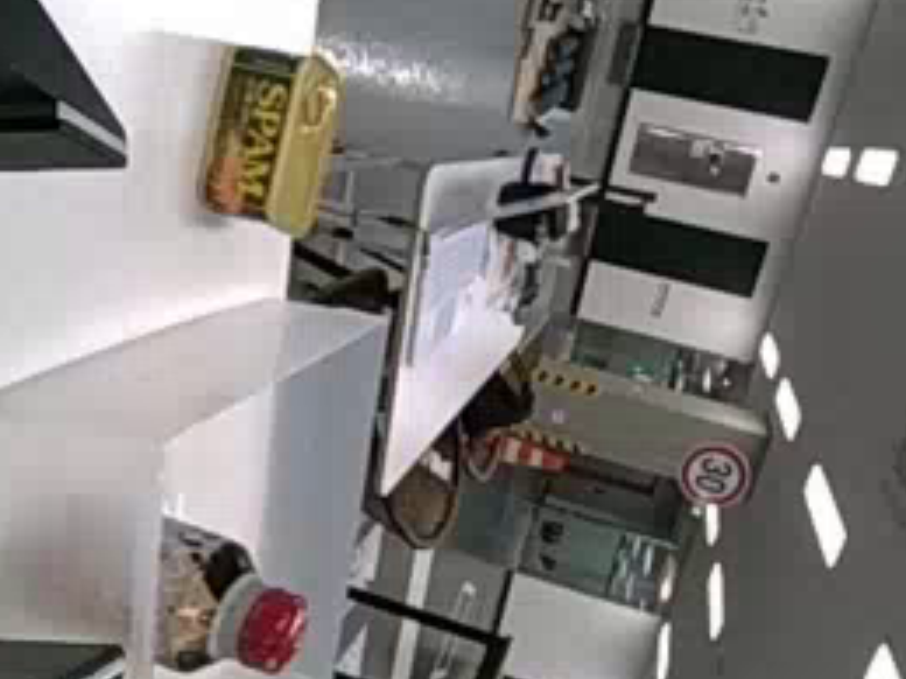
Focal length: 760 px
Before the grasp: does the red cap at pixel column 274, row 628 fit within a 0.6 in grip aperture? no
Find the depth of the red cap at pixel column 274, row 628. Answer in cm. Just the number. 34.5
